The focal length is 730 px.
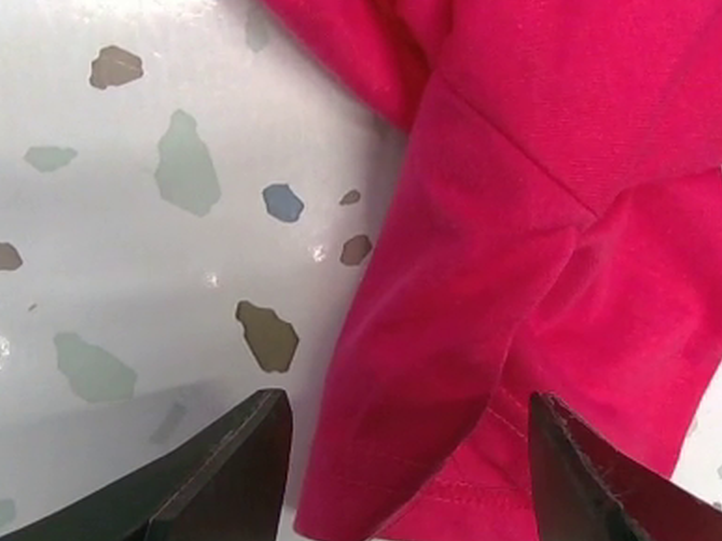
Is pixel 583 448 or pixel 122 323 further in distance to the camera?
pixel 122 323

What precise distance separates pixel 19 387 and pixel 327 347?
0.211 feet

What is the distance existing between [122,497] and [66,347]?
0.070m

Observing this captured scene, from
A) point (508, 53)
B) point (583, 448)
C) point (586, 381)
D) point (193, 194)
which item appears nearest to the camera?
point (583, 448)

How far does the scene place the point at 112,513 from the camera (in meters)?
0.087

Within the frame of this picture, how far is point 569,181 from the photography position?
143 millimetres

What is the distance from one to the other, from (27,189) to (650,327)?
0.502 ft

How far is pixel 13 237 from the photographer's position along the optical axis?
148 mm

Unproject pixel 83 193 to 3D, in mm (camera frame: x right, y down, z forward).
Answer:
(-54, -15, 150)

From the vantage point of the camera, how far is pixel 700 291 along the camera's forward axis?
0.195 metres

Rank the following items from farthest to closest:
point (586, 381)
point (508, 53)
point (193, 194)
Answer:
1. point (586, 381)
2. point (193, 194)
3. point (508, 53)

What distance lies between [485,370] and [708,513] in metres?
0.078

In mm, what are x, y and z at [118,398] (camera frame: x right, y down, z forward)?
(-51, 27, 161)

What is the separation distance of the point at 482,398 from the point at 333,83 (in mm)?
77

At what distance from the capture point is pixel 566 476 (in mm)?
100

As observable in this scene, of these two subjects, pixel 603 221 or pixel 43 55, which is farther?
pixel 603 221

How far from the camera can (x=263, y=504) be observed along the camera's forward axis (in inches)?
4.97

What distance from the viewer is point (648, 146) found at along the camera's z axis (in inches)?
6.24

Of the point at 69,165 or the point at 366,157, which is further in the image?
the point at 366,157

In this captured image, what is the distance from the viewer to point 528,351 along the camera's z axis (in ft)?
0.589

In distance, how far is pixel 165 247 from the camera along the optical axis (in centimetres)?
15.8

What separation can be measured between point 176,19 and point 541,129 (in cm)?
7.6

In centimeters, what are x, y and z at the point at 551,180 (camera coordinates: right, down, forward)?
(3.8, -1.8, 14.2)
